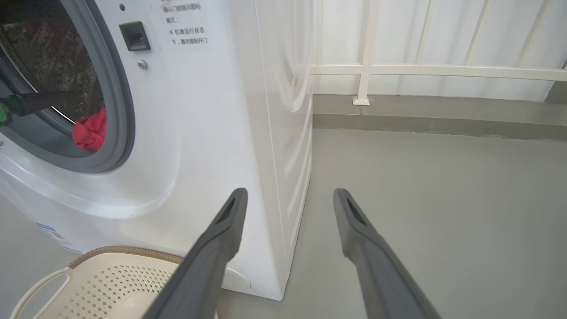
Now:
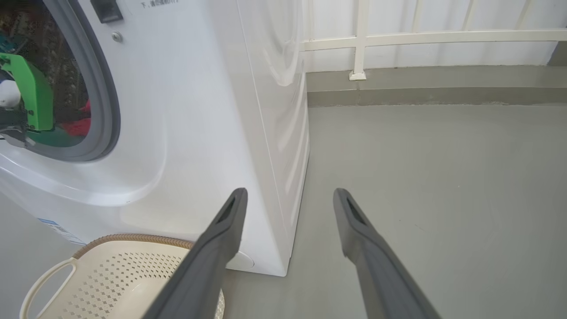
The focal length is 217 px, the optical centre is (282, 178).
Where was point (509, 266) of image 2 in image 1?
[507, 302]
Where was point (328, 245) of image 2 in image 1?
[326, 270]
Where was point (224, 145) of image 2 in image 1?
[235, 171]
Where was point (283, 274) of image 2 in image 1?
[279, 297]
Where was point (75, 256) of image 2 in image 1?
[70, 265]
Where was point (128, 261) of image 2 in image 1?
[123, 274]
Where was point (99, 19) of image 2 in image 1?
[127, 47]
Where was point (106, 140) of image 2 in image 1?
[118, 155]
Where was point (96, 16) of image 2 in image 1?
[124, 44]
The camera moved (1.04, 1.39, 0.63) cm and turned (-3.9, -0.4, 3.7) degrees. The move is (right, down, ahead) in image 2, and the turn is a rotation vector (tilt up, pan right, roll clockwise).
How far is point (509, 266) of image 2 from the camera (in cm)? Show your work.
Match in image 1: (507, 302)
Lens distortion: too large to triangulate
Depth ≈ 42.0 cm
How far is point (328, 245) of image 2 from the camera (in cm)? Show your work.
Match in image 1: (326, 270)
Lens distortion: small
Corrected for the turn = (326, 270) rotated by (3.9, 0.4, -3.7) degrees = (332, 250)
Parallax in y = 250 - 245 = 5 px, too small to triangulate
Depth ≈ 51.0 cm
